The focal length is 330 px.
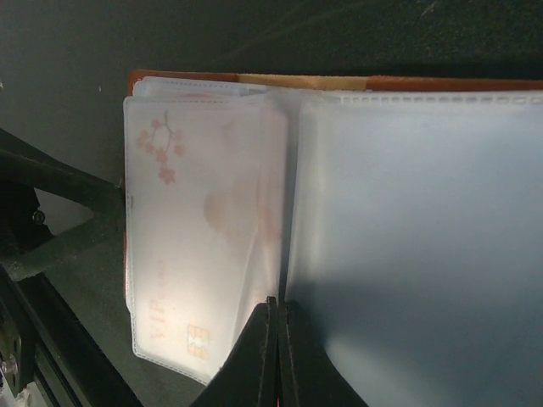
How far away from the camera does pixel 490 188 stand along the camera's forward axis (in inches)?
2.50

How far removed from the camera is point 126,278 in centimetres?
12.2

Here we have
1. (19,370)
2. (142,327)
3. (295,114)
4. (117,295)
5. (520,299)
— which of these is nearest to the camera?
(520,299)

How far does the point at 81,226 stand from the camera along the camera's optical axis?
126 mm

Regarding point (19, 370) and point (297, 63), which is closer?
point (297, 63)

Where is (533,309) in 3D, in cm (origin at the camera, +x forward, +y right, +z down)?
(6.3, 5.1, 2.0)

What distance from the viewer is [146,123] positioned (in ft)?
0.34

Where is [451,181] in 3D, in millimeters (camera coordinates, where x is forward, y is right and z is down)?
(67, 37, -5)

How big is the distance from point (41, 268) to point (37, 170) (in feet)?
0.15

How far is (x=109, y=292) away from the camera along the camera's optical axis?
0.17 m

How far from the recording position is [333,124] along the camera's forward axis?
0.254ft

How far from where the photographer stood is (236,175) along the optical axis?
0.304ft

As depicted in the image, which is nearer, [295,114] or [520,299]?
[520,299]

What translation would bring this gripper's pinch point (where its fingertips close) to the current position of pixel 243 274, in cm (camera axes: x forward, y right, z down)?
(0.1, -1.0, -1.3)

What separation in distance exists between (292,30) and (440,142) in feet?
0.17

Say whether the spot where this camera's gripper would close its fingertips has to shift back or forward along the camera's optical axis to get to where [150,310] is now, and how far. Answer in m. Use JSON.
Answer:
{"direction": "forward", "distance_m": 0.022}

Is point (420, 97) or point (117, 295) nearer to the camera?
point (420, 97)

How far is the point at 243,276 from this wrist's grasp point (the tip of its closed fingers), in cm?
1.6

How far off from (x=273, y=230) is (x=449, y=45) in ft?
0.19

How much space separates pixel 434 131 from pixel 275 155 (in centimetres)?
3.7

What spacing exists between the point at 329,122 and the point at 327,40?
0.077 feet

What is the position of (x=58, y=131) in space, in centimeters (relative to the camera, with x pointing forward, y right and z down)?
(19.4, -12.4, -4.3)

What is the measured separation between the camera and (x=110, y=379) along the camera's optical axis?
0.619 ft

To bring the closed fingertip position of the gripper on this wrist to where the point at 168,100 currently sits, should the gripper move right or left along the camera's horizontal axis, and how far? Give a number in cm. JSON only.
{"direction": "left", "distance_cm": 3.3}

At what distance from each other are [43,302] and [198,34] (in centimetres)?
23.0

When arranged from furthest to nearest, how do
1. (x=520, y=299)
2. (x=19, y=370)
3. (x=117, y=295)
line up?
1. (x=19, y=370)
2. (x=117, y=295)
3. (x=520, y=299)

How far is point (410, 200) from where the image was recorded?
0.234 ft
